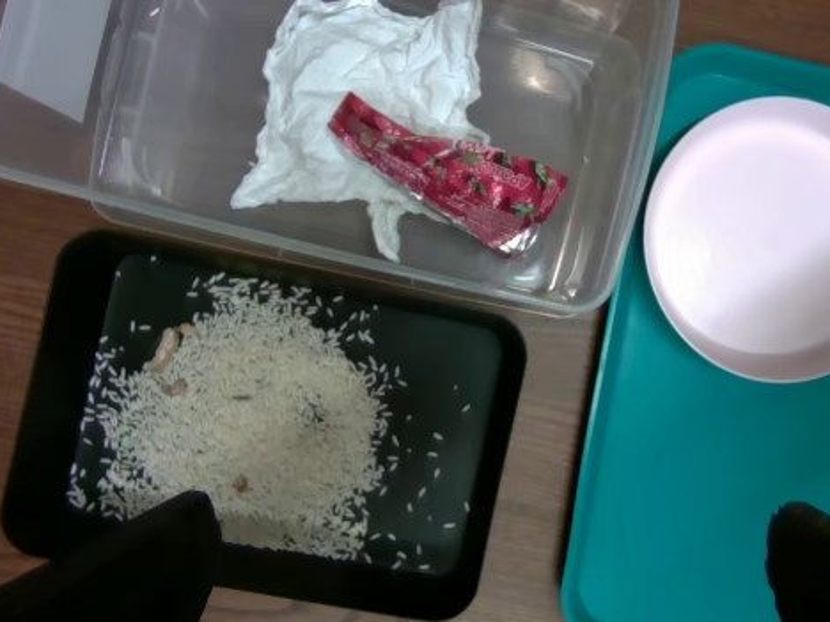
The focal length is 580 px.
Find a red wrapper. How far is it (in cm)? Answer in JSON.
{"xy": [451, 178], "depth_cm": 33.4}
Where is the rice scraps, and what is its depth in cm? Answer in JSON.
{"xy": [247, 417], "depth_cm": 36.1}
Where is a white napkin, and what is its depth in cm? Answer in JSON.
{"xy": [355, 84], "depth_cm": 33.2}
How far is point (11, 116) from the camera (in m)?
0.281
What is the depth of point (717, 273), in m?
0.387
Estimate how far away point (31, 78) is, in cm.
28.7
